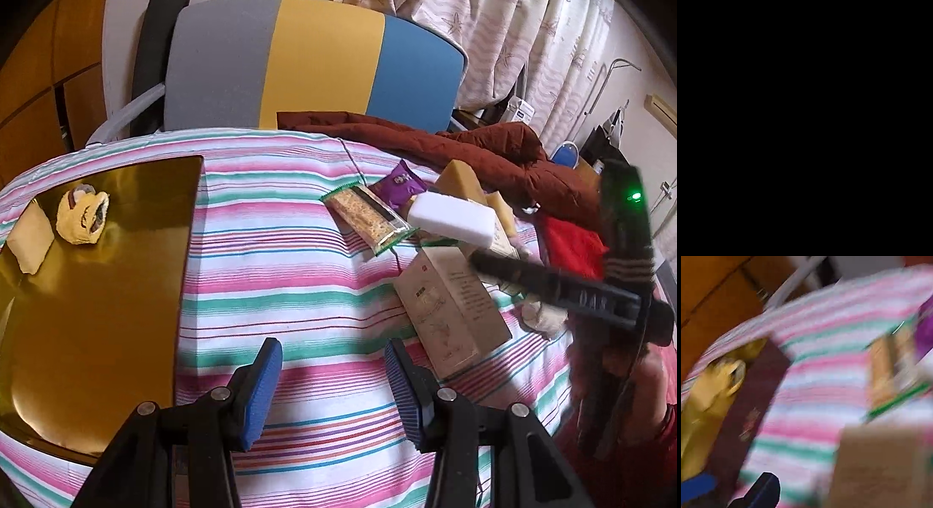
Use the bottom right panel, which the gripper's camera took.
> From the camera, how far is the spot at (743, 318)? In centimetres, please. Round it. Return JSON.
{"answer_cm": 122}
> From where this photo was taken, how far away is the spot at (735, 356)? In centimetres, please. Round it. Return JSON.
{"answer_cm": 45}
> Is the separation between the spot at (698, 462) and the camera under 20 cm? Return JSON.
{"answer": false}
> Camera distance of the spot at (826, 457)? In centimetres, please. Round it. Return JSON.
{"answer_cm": 21}
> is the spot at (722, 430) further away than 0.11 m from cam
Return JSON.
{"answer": true}
